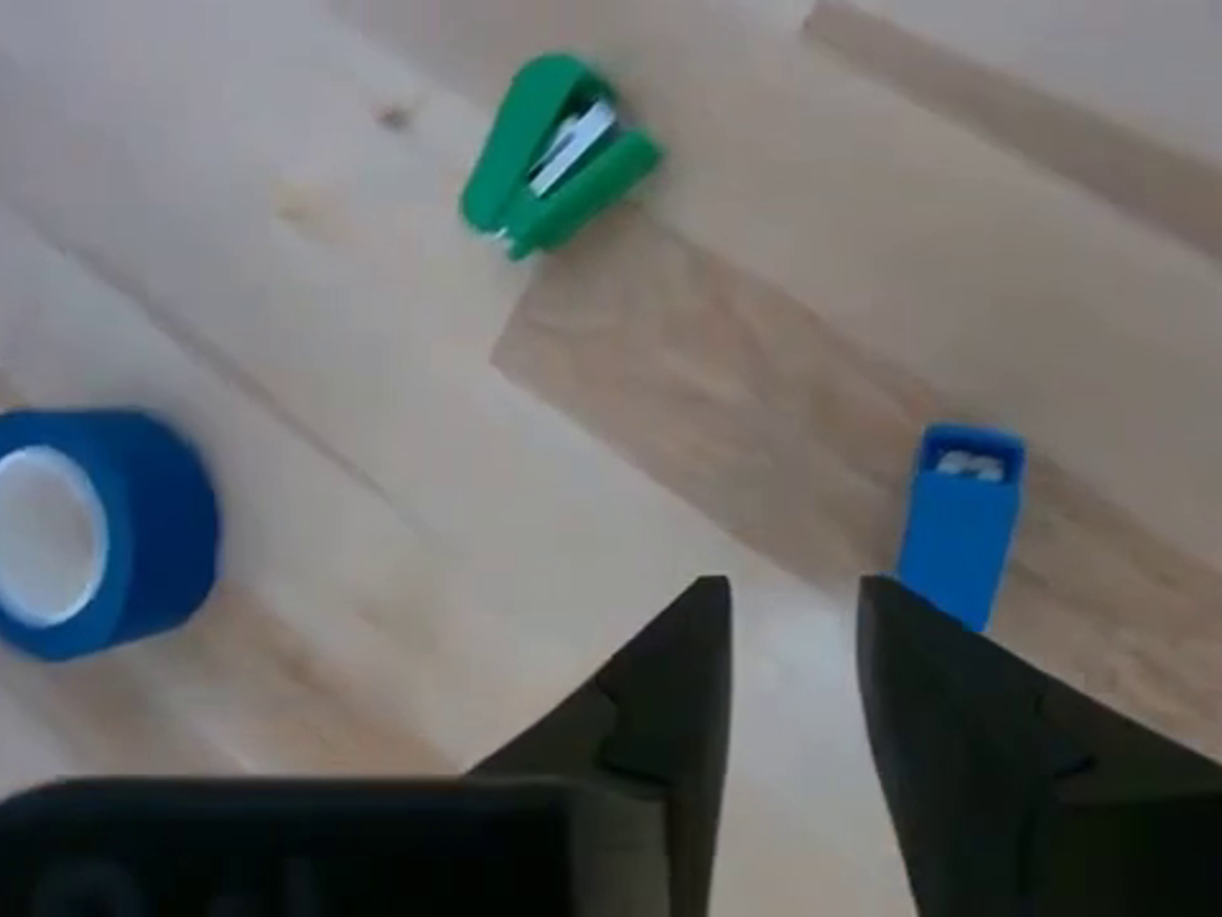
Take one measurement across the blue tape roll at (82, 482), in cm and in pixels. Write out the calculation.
Real size ≈ 5.9 cm
Edges: (84, 411), (84, 655)
Size in the image = 655 − 411 = 244 px
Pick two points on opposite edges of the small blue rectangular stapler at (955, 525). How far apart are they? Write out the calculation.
Real size ≈ 1.6 cm
Edges: (910, 518), (1011, 534)
Size in the image = √((1011 − 910)² + (534 − 518)²) = 102 px
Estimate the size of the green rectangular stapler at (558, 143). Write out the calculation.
Real size ≈ 3.9 cm
Edges: (468, 222), (614, 95)
Size in the image = √((614 − 468)² + (222 − 95)²) = 194 px
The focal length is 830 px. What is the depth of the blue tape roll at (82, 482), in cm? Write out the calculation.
Distance from the camera = focal length × real size / size in the image = 830 × 5.9 / 244 = 20.1 cm
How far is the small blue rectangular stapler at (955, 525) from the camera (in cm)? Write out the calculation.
Distance from the camera = focal length × real size / size in the image = 830 × 1.6 / 102 = 13.0 cm
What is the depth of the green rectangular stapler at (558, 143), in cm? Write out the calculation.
Distance from the camera = focal length × real size / size in the image = 830 × 3.9 / 194 = 16.7 cm
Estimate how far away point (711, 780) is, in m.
0.07
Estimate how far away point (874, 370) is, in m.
0.16
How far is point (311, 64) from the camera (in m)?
0.19
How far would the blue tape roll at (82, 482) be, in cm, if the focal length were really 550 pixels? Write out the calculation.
Distance from the camera = focal length × real size / size in the image = 550 × 5.9 / 244 = 13.3 cm
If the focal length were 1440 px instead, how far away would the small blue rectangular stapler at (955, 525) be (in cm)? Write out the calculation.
Distance from the camera = focal length × real size / size in the image = 1440 × 1.6 / 102 = 22.6 cm
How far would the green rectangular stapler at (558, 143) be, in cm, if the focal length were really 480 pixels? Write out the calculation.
Distance from the camera = focal length × real size / size in the image = 480 × 3.9 / 194 = 9.6 cm
